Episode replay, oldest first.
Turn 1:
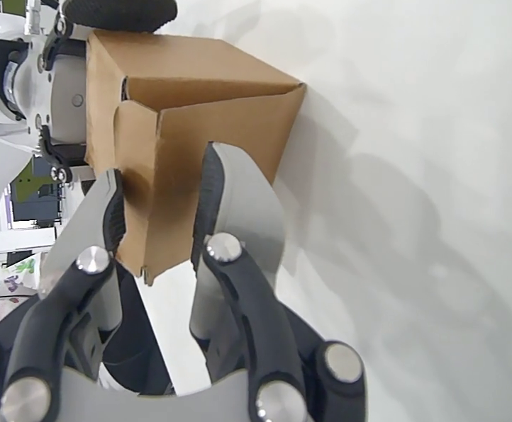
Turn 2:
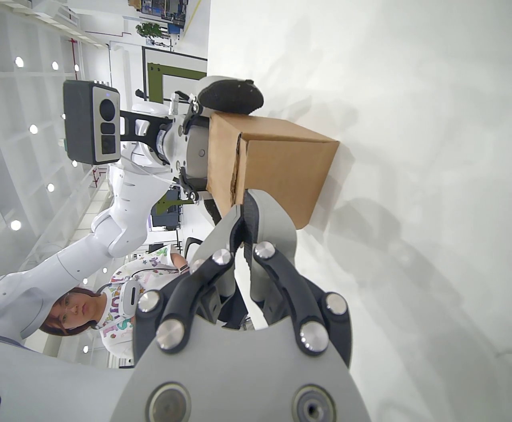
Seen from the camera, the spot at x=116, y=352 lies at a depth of 69.1 centimetres.
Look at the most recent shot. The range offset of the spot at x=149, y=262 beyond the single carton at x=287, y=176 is 75.2 centimetres.
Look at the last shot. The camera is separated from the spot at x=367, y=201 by 12.7 centimetres.
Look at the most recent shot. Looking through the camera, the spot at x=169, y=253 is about 91.8 centimetres away.
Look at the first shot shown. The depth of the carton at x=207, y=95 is 12.3 centimetres.
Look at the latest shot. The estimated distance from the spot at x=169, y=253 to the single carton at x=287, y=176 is 93.2 centimetres.
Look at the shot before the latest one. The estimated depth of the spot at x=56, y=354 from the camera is 6.2 centimetres.
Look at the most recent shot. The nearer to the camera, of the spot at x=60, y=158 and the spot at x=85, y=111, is the spot at x=85, y=111.
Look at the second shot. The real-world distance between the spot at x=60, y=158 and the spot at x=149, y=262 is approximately 537.2 centimetres.
